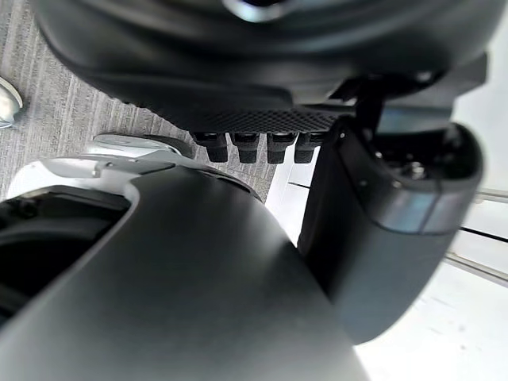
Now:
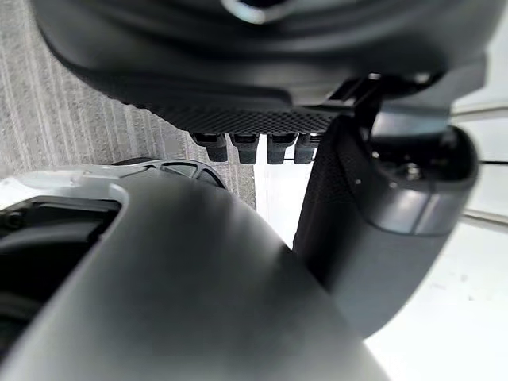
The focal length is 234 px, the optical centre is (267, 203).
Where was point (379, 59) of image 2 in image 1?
on the gripper
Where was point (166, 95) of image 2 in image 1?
on the gripper
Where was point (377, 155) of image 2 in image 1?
on the gripper
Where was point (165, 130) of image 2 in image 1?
hidden
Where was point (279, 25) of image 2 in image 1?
on the gripper
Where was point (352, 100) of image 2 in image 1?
on the gripper
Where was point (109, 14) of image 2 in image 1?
on the gripper
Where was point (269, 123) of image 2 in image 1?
on the gripper
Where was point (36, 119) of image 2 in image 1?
hidden
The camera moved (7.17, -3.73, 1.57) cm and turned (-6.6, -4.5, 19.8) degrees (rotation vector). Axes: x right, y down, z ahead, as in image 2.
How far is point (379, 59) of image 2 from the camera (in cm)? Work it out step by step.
In image 1: it moves with the camera, so can't triangulate
Depth by eye ≈ 4.4 cm
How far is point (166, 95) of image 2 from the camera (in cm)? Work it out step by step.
In image 1: it moves with the camera, so can't triangulate
Depth by eye ≈ 5.6 cm
